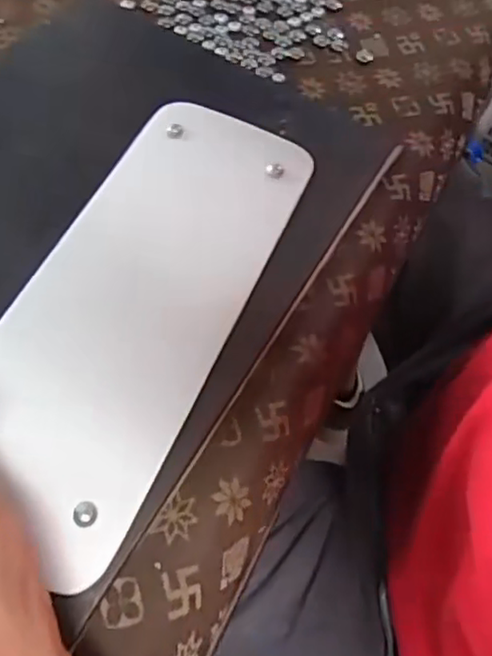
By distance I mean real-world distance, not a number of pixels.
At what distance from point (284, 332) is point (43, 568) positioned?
0.574 ft

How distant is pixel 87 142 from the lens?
41.3 cm

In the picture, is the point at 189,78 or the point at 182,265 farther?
the point at 189,78

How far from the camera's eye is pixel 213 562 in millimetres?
338

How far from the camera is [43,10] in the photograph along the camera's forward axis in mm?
470

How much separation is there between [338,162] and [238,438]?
20.2 centimetres

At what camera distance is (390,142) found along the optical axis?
44.3cm

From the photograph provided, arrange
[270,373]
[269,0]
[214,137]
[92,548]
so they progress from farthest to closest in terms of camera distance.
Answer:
[269,0] > [214,137] > [270,373] > [92,548]

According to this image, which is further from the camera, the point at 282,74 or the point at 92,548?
the point at 282,74

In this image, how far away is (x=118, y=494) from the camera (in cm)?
33.6

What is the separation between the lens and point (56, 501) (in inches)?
12.96

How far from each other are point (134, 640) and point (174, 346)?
0.145 metres

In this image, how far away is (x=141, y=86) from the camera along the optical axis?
16.38 inches

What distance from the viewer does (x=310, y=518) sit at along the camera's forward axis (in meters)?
0.473

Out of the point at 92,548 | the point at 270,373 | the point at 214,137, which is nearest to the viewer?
the point at 92,548

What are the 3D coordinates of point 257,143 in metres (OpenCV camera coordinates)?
(0.008, -0.130, 0.420)

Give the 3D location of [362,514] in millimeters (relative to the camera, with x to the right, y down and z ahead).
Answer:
(82, 127, 473)

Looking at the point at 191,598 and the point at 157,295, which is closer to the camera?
the point at 191,598

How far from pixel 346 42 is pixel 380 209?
6.35 inches

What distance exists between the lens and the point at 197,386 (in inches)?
14.43

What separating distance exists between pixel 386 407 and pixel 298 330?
16.2 centimetres

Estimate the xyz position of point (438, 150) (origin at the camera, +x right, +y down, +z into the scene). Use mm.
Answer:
(146, -135, 457)

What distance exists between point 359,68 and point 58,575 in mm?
398
